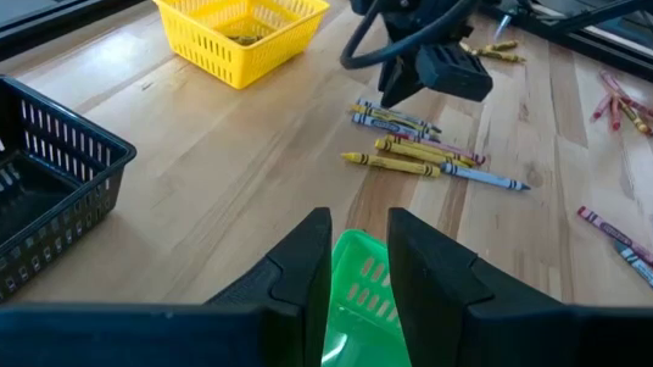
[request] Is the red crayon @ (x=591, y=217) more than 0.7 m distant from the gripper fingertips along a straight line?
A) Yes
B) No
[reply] B
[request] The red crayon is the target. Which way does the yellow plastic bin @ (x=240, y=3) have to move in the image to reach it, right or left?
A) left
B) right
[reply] B
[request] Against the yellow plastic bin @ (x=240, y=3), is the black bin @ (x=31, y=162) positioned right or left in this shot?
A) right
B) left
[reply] B
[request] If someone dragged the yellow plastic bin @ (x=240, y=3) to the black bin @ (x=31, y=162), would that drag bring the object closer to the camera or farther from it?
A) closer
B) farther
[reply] A
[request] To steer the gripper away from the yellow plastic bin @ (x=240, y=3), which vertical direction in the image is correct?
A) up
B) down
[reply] B
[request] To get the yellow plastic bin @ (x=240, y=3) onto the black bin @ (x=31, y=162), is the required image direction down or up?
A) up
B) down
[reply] B
